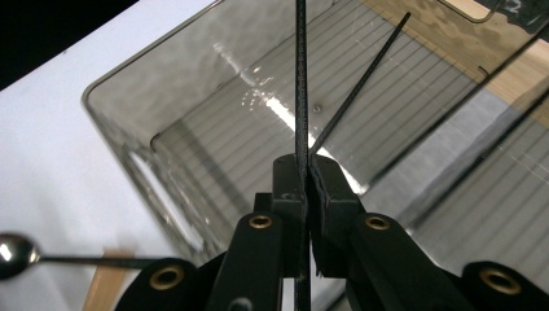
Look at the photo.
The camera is 21.1cm above the table.
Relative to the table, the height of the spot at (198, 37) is 6.0cm.
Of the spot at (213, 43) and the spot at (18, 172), the spot at (18, 172) is lower.
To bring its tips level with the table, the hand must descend 10.3cm.
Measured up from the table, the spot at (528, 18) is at 4.9cm.
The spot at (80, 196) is 0.0cm above the table.
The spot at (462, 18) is 2.5cm above the table.
